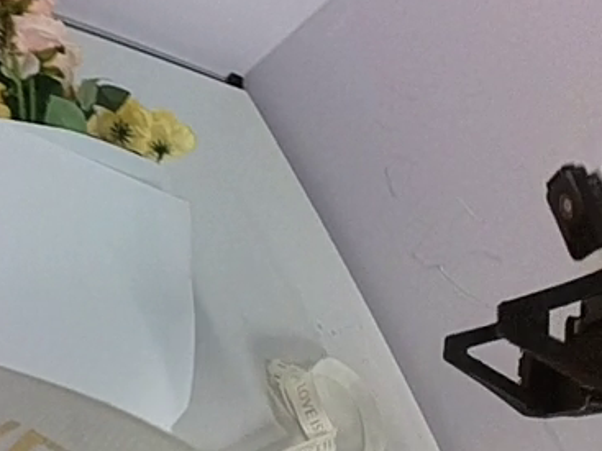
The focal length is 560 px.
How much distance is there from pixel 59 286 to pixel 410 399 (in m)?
0.54

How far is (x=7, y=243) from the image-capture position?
0.951ft

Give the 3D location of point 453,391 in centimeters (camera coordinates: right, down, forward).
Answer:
(21.9, 22.9, 74.6)

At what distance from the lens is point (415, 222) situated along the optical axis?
2.580 feet

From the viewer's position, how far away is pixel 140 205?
1.231 ft

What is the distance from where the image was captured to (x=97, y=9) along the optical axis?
0.64 meters

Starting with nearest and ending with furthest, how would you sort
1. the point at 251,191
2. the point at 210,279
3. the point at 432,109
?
the point at 210,279, the point at 251,191, the point at 432,109

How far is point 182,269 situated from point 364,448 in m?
0.32

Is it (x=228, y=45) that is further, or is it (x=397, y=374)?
(x=228, y=45)

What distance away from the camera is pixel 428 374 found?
2.505ft

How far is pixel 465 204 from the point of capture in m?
0.75

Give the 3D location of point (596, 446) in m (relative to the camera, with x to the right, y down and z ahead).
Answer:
(0.403, 0.289, 0.642)

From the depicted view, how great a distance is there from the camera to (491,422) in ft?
2.35

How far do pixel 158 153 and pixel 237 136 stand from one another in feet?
0.73

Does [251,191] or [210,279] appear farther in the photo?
[251,191]

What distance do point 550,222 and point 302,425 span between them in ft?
1.39

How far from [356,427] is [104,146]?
39.5 cm

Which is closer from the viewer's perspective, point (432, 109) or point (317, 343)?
point (317, 343)

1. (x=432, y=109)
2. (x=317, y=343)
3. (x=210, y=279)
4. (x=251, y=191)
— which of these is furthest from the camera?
(x=432, y=109)

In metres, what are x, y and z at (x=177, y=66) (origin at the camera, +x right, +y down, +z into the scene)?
(-0.168, -0.223, 0.744)

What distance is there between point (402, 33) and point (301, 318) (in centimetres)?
46.1

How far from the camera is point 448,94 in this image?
76.9 centimetres

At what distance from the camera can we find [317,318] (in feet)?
2.10
